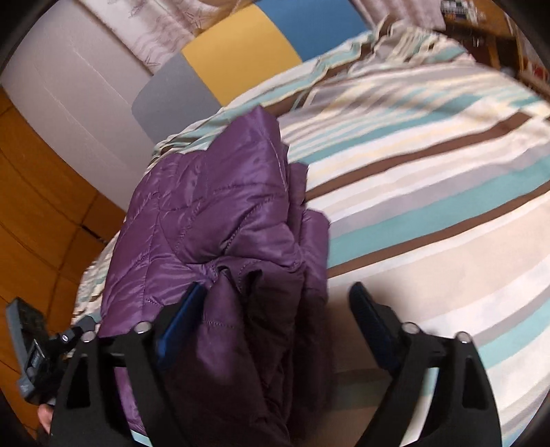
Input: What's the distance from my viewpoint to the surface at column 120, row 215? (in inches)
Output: about 55 inches
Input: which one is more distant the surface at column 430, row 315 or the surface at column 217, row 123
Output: the surface at column 217, row 123
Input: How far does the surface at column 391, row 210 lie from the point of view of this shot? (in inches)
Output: about 6 inches
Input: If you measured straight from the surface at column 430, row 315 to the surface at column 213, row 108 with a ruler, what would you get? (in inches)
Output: about 35 inches
